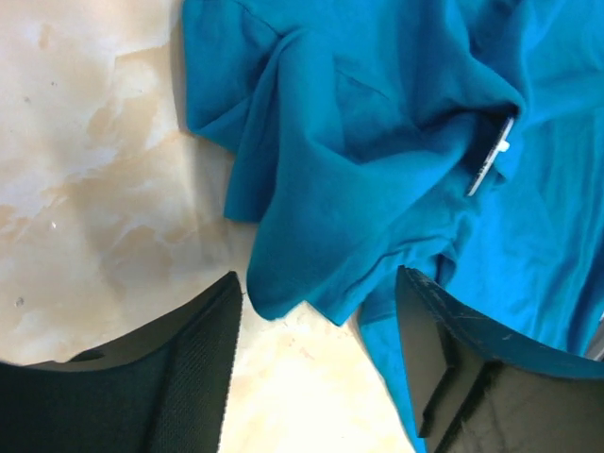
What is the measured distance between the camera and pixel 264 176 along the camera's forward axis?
0.151 metres

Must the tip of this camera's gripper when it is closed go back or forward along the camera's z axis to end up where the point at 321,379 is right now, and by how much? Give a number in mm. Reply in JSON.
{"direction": "forward", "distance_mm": 50}

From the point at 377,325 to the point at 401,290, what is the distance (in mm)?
77

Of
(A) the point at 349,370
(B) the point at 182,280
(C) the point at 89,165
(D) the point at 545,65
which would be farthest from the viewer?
(D) the point at 545,65

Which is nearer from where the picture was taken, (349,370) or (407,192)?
(407,192)

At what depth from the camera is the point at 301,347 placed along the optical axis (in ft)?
0.618

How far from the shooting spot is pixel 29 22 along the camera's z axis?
116 mm

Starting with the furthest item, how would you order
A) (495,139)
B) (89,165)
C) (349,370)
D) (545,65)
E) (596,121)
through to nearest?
1. (596,121)
2. (545,65)
3. (349,370)
4. (495,139)
5. (89,165)

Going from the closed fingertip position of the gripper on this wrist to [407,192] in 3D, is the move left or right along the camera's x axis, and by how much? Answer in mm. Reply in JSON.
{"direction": "right", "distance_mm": 30}

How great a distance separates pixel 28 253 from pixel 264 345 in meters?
0.094

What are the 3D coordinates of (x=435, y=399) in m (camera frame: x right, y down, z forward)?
(0.029, 0.037, 0.086)

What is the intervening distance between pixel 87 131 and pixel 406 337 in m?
0.114

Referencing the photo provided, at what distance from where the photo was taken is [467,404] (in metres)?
0.068

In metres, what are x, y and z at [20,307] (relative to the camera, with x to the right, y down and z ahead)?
(-0.085, 0.024, 0.127)

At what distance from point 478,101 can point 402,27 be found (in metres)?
0.048

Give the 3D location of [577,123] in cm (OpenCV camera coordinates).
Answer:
(20.5, -7.7, 29.0)

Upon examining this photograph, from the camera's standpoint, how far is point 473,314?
0.097m

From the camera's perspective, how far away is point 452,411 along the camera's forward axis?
0.075 m

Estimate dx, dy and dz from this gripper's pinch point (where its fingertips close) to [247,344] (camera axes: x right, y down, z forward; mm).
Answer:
(-31, 30, 24)

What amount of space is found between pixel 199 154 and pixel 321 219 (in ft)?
0.167

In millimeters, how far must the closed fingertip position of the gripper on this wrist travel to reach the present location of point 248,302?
38

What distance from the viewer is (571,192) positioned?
11.93 inches

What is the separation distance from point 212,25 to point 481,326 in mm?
122

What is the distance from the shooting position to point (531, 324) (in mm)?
302

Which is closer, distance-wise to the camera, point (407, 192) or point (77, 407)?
point (77, 407)

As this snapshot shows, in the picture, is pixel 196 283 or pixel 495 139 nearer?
pixel 196 283

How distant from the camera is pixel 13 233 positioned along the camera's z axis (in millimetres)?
123
